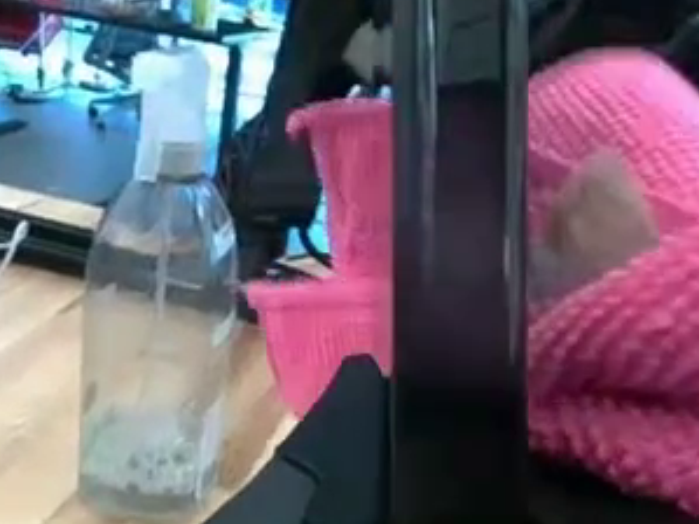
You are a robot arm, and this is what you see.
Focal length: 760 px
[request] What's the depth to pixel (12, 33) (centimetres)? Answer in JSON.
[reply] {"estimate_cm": 417.4}
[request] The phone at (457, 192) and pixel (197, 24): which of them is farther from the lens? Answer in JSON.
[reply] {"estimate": "pixel (197, 24)"}
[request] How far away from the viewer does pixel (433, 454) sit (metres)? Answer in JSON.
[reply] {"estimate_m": 0.065}
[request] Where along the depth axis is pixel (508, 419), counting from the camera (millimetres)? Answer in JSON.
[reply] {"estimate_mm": 66}
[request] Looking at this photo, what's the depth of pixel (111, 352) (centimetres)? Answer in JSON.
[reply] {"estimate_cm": 39.1}
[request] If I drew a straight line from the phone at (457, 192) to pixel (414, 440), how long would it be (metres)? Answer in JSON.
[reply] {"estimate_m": 0.022}
